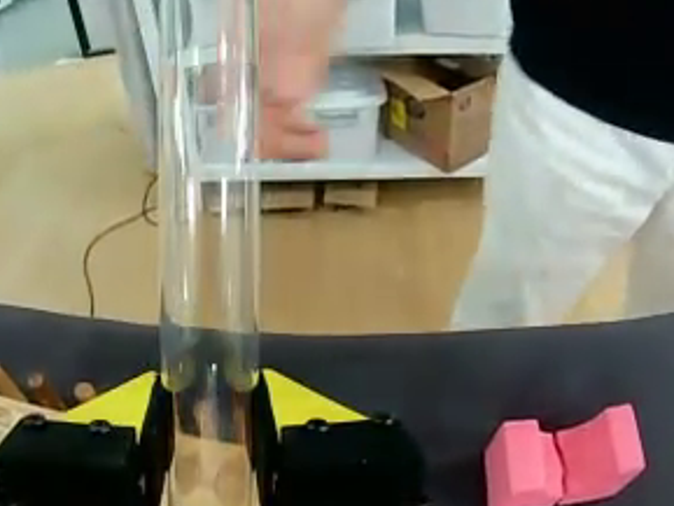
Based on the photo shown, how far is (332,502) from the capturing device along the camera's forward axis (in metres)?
0.072

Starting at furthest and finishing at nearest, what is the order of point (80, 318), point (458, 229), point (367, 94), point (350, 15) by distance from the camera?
1. point (458, 229)
2. point (367, 94)
3. point (350, 15)
4. point (80, 318)

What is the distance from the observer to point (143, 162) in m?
1.954

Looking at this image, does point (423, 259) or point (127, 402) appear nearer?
point (127, 402)

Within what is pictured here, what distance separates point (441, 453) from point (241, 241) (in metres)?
0.220

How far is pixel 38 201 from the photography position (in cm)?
176.0

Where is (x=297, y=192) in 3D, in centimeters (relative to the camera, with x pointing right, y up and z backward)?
(-13.2, 20.3, -164.8)

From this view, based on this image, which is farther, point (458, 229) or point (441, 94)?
point (458, 229)

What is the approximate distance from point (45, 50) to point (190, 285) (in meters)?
3.980

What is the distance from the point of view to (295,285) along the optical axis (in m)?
1.405

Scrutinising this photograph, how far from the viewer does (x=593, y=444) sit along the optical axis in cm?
23.1

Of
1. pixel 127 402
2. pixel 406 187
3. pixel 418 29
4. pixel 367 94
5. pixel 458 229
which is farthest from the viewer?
pixel 406 187

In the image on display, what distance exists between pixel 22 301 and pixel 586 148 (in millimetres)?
1586

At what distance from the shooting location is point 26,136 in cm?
220.6

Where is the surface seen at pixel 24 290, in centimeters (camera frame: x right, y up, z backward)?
(-102.0, -14.9, -139.8)

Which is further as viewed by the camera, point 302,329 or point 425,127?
point 425,127

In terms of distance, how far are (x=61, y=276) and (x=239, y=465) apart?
1611 mm

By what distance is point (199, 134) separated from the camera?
100 mm

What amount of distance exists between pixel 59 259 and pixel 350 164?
3.417 feet

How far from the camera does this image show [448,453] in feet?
0.875

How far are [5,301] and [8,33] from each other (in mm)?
2988

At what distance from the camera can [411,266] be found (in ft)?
4.737

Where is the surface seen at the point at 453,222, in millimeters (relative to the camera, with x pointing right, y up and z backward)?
(383, 91, -1581)
